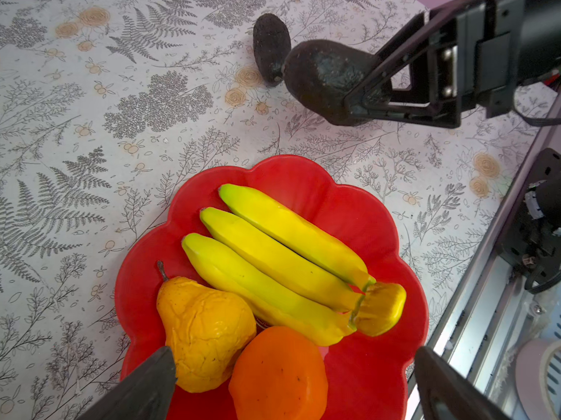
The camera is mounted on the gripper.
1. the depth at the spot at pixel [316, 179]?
About 24.7 centimeters
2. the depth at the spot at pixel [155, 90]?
About 33.8 centimeters
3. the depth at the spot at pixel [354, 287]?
About 21.2 centimeters
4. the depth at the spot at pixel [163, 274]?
About 21.9 centimeters
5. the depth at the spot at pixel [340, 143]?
About 32.0 centimeters
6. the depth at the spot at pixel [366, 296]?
About 16.9 centimeters
